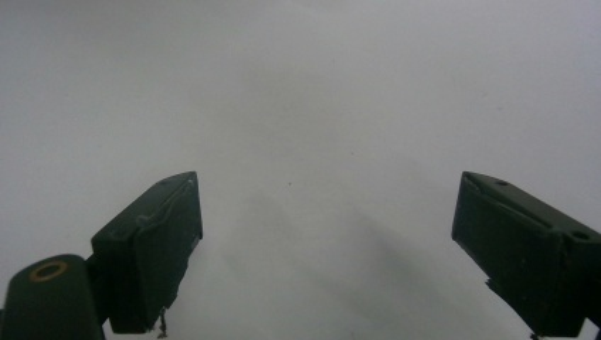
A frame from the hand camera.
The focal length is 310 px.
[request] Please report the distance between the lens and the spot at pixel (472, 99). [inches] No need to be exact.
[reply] ~7 in
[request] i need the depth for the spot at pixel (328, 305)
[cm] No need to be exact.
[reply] ~11 cm
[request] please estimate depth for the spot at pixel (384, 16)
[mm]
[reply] ~187 mm
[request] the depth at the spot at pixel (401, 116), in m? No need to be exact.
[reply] ~0.15 m
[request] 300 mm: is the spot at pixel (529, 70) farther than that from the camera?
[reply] no
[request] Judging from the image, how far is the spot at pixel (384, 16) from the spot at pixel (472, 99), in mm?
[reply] ~73 mm
